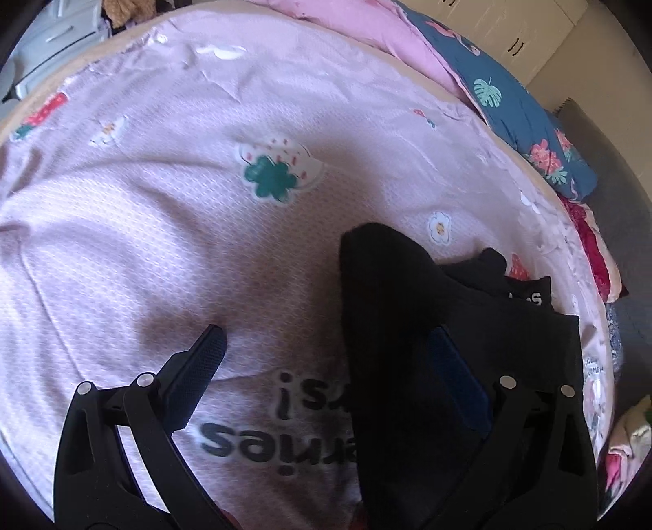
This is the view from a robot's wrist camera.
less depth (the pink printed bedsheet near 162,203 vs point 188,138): The pink printed bedsheet near 162,203.
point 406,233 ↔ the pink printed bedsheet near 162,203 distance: 7 in.
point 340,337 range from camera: 5 in.
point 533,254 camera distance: 12 in.
